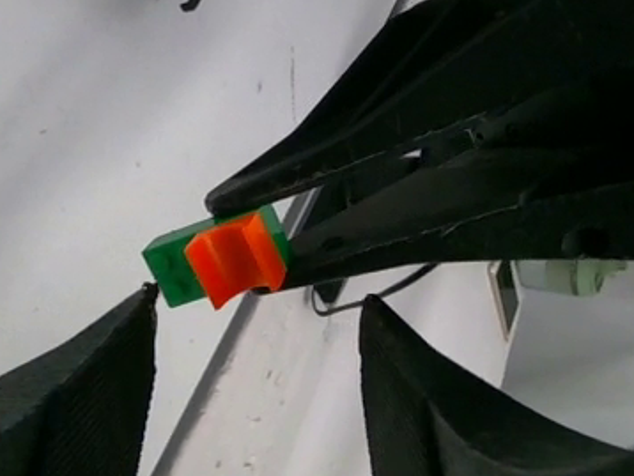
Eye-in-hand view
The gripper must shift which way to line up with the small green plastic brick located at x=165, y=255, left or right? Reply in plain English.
Relative to the end effector, the small green plastic brick located at x=165, y=255 falls on the left.
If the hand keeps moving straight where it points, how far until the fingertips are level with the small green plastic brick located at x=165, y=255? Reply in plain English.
For the fingertips to be even with the small green plastic brick located at x=165, y=255, the arm must advance 0.015 m.
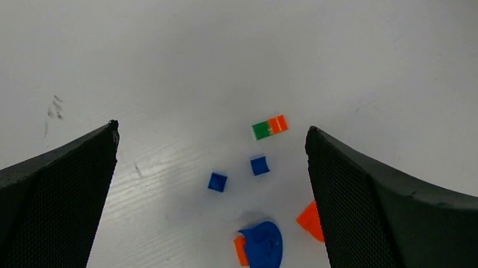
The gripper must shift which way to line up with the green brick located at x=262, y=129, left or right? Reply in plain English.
Relative to the end effector, the green brick located at x=262, y=129 falls on the right.
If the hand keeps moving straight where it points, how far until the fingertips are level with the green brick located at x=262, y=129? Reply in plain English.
For the fingertips to be even with the green brick located at x=262, y=129, the arm must advance 0.098 m.
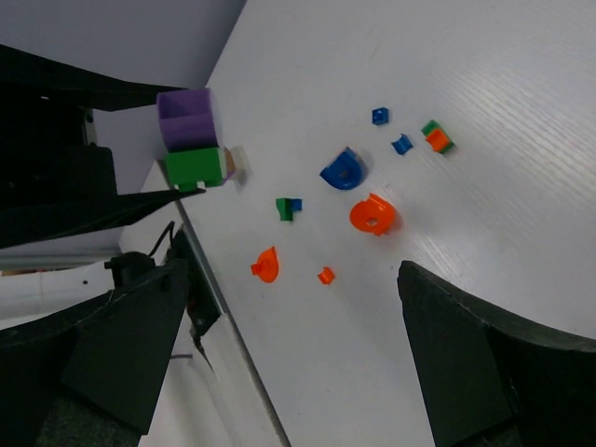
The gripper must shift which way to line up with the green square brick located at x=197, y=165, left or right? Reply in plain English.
Relative to the end effector, the green square brick located at x=197, y=165 falls on the left.
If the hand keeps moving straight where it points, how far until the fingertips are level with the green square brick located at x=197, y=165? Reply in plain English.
For the fingertips to be even with the green square brick located at x=197, y=165, the arm must advance 0.087 m.
